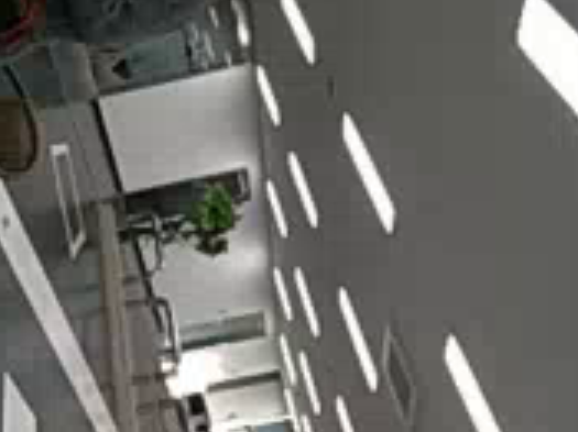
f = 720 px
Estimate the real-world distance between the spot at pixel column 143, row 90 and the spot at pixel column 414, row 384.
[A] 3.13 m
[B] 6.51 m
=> [B] 6.51 m
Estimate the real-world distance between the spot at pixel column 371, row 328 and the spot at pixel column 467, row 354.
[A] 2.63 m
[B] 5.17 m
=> [A] 2.63 m
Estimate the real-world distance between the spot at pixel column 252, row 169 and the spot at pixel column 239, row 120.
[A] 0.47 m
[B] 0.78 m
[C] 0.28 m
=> [B] 0.78 m
